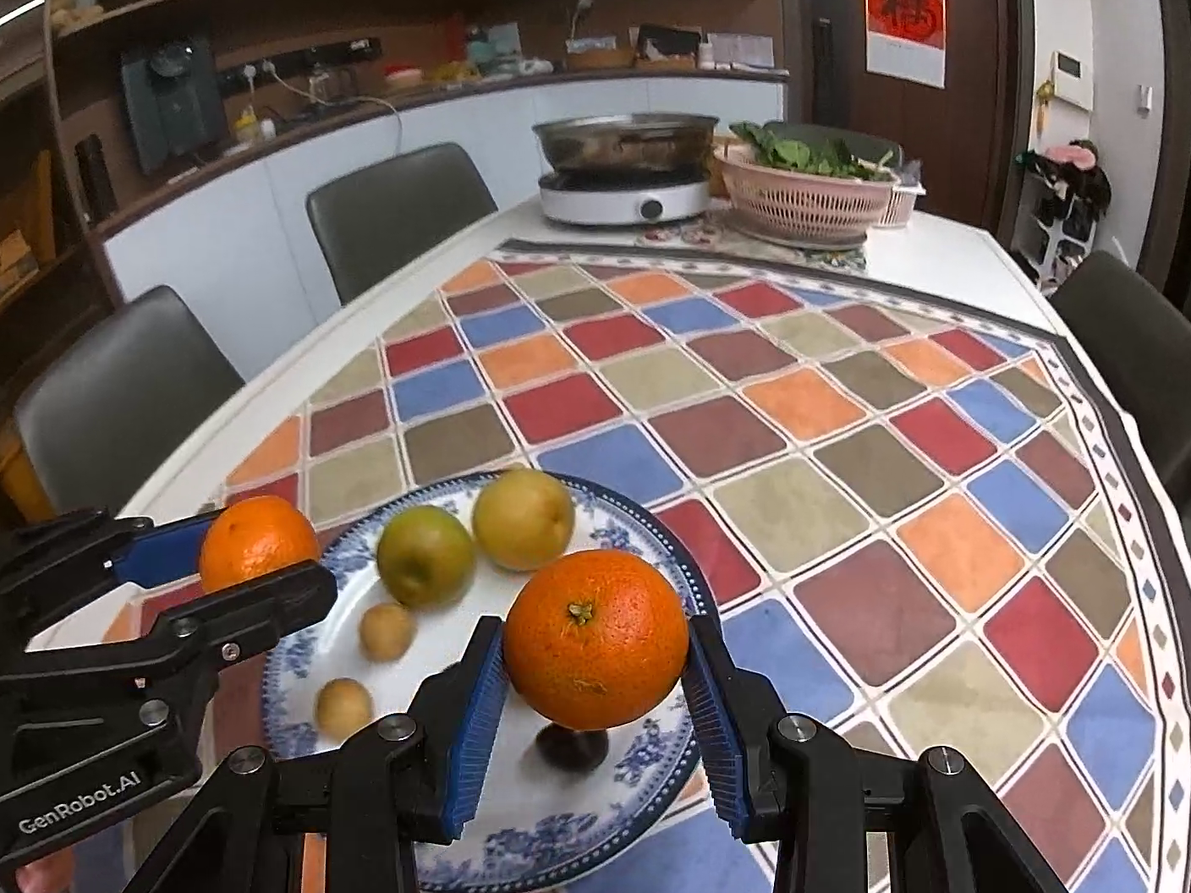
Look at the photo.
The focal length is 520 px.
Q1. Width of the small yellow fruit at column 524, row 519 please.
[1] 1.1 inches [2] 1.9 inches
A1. [2]

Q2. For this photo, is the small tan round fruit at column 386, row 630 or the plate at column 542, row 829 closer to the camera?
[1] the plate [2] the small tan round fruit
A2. [1]

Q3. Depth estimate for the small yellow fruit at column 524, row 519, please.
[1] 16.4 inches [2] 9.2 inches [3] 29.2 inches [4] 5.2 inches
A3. [2]

